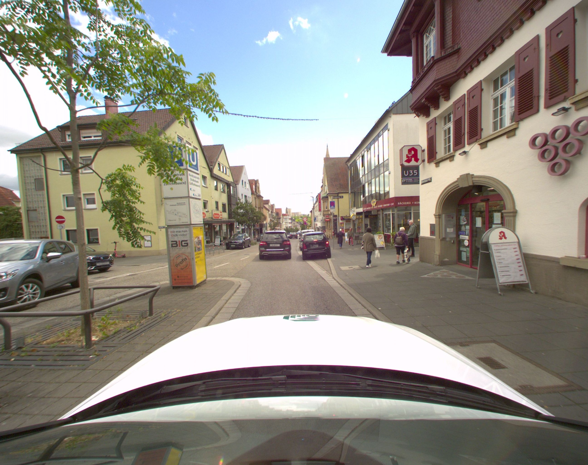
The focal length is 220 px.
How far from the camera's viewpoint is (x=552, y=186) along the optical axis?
4.33 meters

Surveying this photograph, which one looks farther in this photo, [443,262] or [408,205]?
[408,205]

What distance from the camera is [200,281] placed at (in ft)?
21.4

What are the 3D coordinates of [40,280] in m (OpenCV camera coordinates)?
(-6.21, 1.18, 5.29)

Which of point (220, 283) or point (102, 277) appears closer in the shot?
point (220, 283)

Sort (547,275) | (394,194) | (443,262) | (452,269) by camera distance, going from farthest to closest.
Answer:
1. (394,194)
2. (443,262)
3. (452,269)
4. (547,275)

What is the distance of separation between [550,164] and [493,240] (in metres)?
1.70

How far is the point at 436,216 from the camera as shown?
8.01m

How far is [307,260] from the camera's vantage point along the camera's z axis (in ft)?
39.8

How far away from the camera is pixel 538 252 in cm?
463

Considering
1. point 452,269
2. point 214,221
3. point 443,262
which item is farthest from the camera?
point 214,221

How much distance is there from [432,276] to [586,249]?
2.99m

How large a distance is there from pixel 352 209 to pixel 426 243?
20363 mm

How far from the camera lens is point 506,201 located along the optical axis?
524 centimetres

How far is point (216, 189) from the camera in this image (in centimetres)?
2935

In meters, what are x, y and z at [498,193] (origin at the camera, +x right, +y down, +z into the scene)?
(5.07, -0.95, 5.57)

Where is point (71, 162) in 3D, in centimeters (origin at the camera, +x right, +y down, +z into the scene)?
(-338, -101, 328)

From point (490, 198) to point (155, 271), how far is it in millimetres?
12777

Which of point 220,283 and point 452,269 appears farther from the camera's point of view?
point 452,269

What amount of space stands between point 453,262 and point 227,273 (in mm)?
8289

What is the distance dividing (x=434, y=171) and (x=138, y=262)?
55.8 feet

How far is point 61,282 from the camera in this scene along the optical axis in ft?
20.4

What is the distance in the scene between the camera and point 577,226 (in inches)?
158
